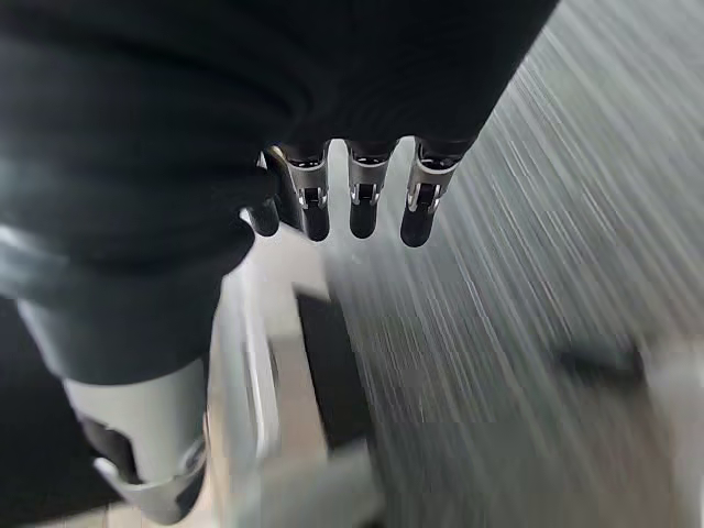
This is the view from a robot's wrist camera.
Would you say pixel 146,389 lies more than 0.04 m from where the camera is? Format: JSON
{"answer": true}
Could you estimate how far pixel 334,101 is from the camera (m)? Format: JSON
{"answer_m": 0.071}
How far into the scene is pixel 51,336, counting from the camera (m)? Format: JSON
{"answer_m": 0.066}
Tell me how far into the scene pixel 153,462 sits, measured from the camera. [m] Format: JSON
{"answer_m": 0.079}
Distance of pixel 399,66 from the lens (m)? Format: JSON
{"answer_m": 0.067}
